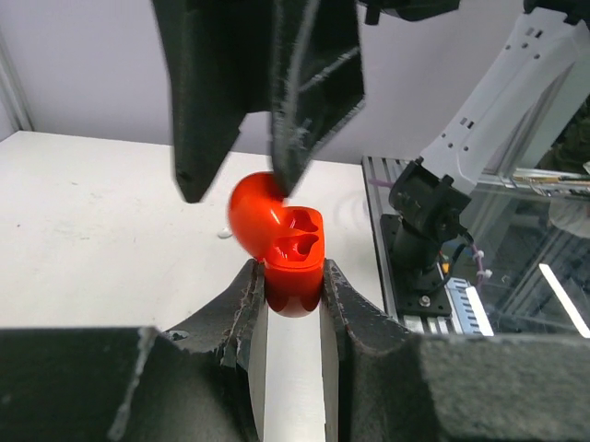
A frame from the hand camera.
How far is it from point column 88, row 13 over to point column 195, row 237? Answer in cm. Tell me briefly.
The straight-line distance between point column 88, row 13 and point column 195, row 237 is 46.0 cm.
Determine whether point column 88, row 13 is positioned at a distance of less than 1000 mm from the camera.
yep
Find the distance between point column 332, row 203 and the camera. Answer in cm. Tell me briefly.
From where the picture was taken, point column 332, row 203 is about 62.3 cm away.
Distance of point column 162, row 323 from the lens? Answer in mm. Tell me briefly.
From the viewpoint of this photo, point column 162, row 323 is 410 mm away.
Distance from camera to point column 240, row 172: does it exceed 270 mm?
yep
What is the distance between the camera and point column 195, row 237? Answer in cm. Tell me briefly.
In this image, the depth of point column 195, row 237 is roughly 52.7 cm.
